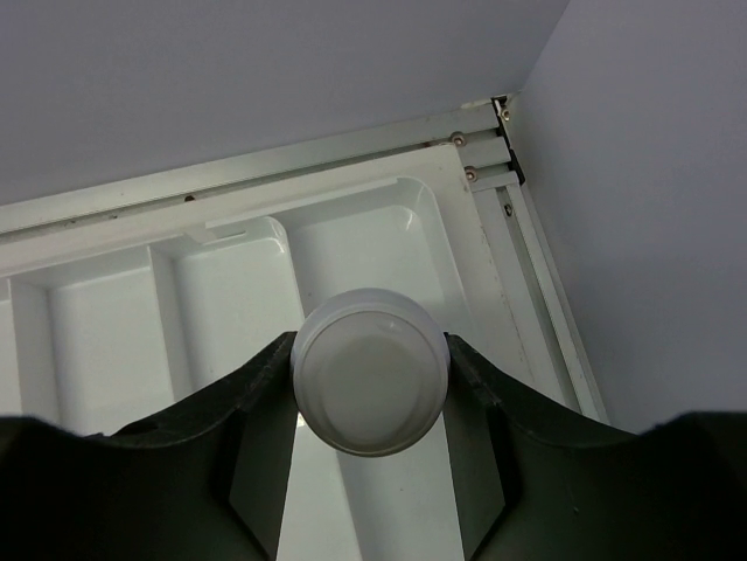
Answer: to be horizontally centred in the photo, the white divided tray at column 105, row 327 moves right.
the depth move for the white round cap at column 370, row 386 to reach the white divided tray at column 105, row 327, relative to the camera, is farther
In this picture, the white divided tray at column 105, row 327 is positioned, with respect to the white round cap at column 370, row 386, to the left.
